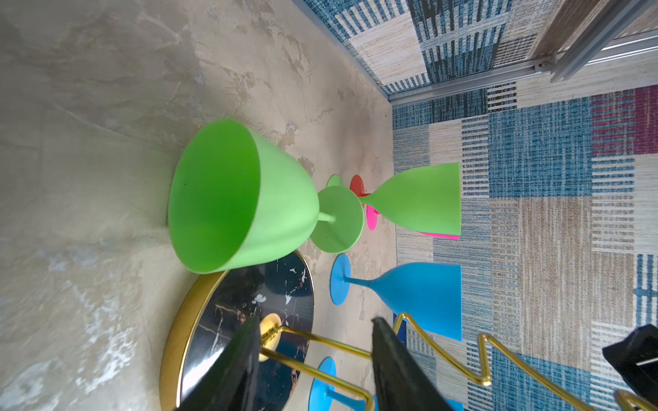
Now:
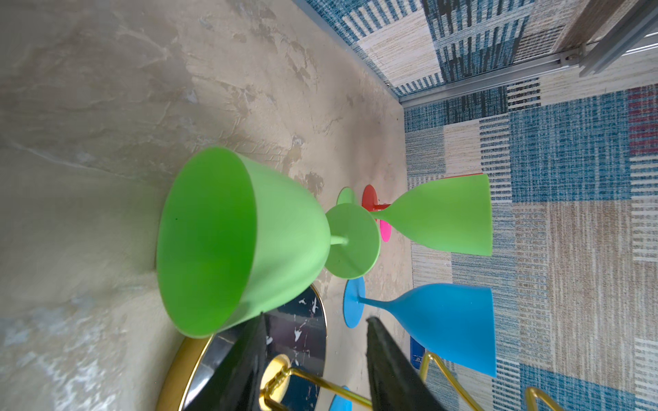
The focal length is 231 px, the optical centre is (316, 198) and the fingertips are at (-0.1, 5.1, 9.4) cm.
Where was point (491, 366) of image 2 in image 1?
[459, 331]
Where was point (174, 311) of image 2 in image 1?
[183, 256]
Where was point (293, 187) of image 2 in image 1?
[290, 160]
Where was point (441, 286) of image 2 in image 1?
[419, 264]
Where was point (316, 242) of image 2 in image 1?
[307, 206]
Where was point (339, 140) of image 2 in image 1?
[329, 130]
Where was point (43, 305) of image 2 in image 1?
[77, 243]
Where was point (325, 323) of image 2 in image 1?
[313, 294]
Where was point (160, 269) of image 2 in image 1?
[171, 225]
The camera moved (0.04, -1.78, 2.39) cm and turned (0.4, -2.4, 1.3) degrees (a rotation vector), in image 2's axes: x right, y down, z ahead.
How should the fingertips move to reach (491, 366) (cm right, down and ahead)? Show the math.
Same point in image 1: (459, 331)
Lens distortion: small
With the camera's turn undone = (459, 331) rotated by (-0.4, 2.4, -1.3) degrees = (477, 333)
Parallax in y = 333 − 366 = -33 px
Pixels from centre = 333 − 198 = 135 px
Depth = (focal length × move down − pixels from centre × move ahead) / parallax = (231 × (-1.78) − 135 × 2.39) / (-33) = (-411.18 − 322.65) / (-33) = -733.83 / (-33) = 22.2 cm
Right of the camera ≈ 17.0 cm
Down from the camera ≈ 15.1 cm
From the fingertips = (right, down, depth) − fingertips = (17.0, 15.1, 22.2) − (-0.1, 5.1, 9.4) = (17.1, 10.0, 12.8) cm
If I closed now, would that point be between the fingertips? no
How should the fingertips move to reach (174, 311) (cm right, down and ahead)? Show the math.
Same point in image 1: (183, 256)
Lens distortion: small
With the camera's turn undone = (183, 256) rotated by (-0.4, 2.4, -1.3) degrees = (197, 259)
Parallax in y = 259 − 311 = -52 px
Pixels from centre = 259 − 198 = 61 px
Depth = (focal length × move down − pixels from centre × move ahead) / parallax = (231 × (-1.78) − 61 × 2.39) / (-52) = (-411.18 − 145.79) / (-52) = -556.97 / (-52) = 10.7 cm
Right of the camera ≈ -6.6 cm
Down from the camera ≈ 4.9 cm
From the fingertips = (right, down, depth) − fingertips = (-6.6, 4.9, 10.7) − (-0.1, 5.1, 9.4) = (-6.5, -0.2, 1.3) cm
If I closed now, would that point be between the fingertips? no
